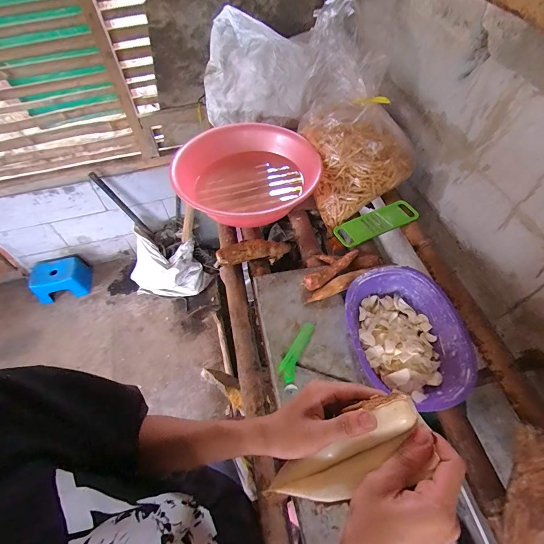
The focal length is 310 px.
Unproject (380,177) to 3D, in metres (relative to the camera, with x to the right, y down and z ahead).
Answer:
(0.300, -0.262, 0.850)

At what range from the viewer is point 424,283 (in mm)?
693

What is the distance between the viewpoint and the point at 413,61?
0.918 metres

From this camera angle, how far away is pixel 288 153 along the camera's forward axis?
3.167 ft

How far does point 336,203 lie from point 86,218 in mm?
1433

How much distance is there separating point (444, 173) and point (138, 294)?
1.634 m

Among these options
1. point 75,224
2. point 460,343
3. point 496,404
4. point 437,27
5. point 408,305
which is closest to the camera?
point 460,343

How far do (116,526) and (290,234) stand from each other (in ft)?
3.588

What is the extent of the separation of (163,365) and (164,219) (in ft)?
2.642

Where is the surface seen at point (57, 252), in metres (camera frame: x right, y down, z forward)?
(-1.265, -0.115, 1.811)

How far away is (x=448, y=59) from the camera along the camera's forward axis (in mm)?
801

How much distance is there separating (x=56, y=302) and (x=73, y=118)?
1.022m

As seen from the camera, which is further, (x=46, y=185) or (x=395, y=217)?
(x=46, y=185)

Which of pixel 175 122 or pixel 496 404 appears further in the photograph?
pixel 175 122

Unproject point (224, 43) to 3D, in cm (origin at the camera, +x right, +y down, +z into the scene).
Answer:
(-15.7, -75.9, 102.0)

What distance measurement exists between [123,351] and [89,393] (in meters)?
1.480

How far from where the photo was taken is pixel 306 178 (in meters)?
0.959

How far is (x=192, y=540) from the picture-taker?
1.187 feet

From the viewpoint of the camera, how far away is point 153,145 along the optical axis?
4.922 ft

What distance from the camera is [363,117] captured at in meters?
0.801

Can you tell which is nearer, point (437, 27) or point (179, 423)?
point (179, 423)

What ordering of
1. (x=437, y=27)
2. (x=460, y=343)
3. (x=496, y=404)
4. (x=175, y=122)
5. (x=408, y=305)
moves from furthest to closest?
(x=175, y=122) > (x=496, y=404) > (x=437, y=27) > (x=408, y=305) > (x=460, y=343)

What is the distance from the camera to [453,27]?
0.759m
